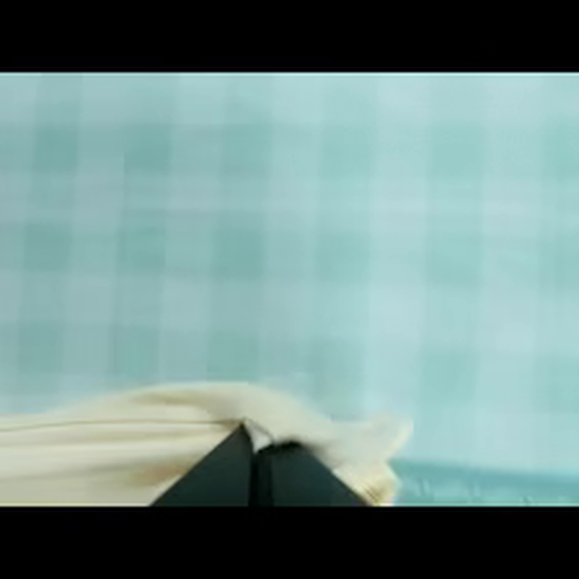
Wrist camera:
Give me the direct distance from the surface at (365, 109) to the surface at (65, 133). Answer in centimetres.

24.5 centimetres

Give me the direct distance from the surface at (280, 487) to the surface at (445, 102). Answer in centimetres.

39.6 centimetres

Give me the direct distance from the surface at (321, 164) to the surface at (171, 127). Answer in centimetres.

12.5 centimetres

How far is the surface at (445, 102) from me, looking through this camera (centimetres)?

45.2 centimetres

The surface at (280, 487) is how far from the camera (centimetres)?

14.6 centimetres

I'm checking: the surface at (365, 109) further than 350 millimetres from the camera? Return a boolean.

true

